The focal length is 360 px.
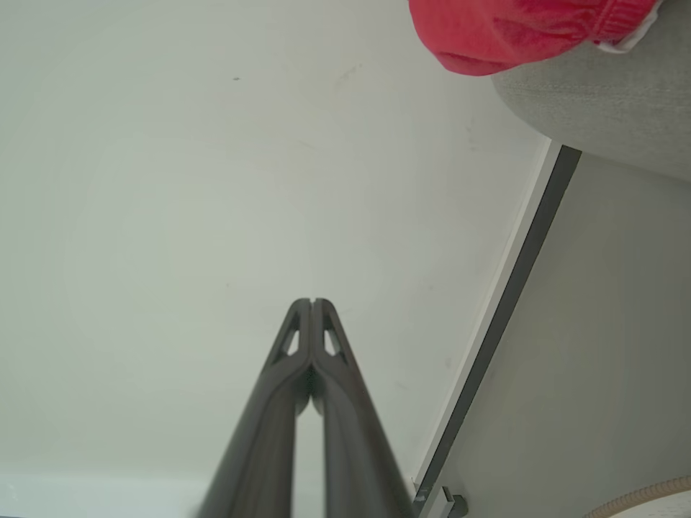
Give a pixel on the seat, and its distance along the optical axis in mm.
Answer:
(648, 122), 211 mm

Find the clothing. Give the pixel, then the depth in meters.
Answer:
[520,29], 0.180 meters

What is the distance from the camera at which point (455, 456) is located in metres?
0.943

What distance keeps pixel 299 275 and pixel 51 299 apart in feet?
1.638

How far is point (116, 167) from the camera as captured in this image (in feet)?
1.841

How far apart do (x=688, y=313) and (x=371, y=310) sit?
482 mm

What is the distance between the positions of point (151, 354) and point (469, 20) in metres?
0.800

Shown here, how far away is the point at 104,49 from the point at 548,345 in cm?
89.5

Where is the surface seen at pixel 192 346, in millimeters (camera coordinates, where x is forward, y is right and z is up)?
(732, -335, -191)

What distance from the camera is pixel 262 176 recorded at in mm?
600

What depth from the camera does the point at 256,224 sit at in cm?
63.4

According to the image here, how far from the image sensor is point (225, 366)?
76.5 centimetres

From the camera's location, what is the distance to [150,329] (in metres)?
0.701

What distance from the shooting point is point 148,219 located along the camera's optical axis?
605mm

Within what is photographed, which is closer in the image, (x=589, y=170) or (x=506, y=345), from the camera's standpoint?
(x=589, y=170)

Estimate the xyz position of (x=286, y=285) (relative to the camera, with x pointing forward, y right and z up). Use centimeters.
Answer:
(69.6, -11.9, -5.2)

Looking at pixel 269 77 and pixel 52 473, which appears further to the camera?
pixel 52 473

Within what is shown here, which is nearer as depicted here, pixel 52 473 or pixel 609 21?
pixel 609 21

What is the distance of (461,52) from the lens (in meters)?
0.220
